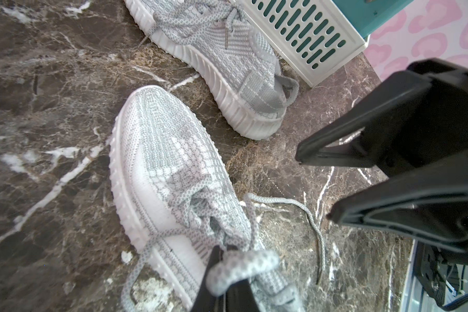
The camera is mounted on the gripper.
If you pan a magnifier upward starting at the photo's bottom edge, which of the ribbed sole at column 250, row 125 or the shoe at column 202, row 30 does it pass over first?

The ribbed sole

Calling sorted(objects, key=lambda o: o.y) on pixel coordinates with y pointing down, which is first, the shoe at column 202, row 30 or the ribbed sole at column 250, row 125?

The shoe

